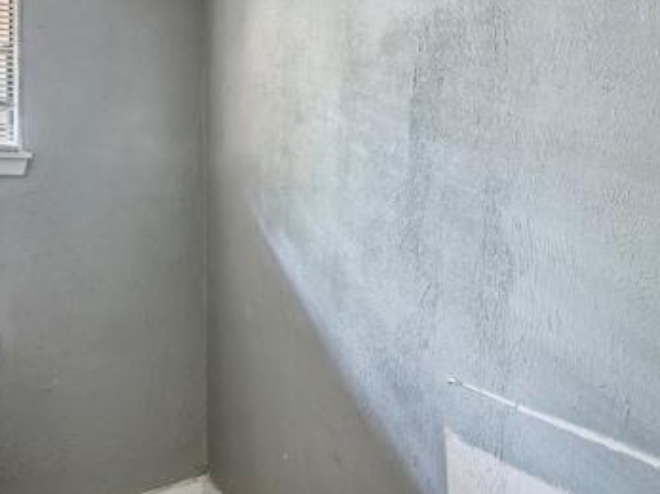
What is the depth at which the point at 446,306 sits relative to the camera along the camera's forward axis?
3.69 feet

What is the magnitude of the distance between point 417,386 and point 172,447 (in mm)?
1334

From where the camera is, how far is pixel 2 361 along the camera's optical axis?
5.85ft

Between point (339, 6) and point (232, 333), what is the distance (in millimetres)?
1177

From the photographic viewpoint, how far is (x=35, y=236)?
1.78m

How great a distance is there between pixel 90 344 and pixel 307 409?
0.87m

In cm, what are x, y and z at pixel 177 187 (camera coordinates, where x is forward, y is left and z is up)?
(204, 59, 23)

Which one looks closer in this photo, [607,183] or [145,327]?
[607,183]

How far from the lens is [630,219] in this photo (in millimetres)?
820

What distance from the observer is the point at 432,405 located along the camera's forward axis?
1182mm

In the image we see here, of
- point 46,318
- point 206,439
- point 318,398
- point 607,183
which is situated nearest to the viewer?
point 607,183

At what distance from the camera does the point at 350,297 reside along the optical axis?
1.39 metres

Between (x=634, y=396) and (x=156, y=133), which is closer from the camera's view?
(x=634, y=396)

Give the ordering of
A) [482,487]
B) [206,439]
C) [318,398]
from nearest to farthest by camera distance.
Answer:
1. [482,487]
2. [318,398]
3. [206,439]

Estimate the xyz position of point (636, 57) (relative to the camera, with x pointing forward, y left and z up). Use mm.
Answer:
(783, -425, 268)

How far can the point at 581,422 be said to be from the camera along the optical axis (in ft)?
3.01

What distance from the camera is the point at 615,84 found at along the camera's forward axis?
81 centimetres

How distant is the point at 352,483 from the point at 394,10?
1.14 m

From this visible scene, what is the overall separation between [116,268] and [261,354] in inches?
25.0

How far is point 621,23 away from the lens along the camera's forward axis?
0.79 meters

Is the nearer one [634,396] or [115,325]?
[634,396]

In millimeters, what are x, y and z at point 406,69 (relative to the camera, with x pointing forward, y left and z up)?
(1152, -159, 383)

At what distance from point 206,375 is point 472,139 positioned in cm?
155
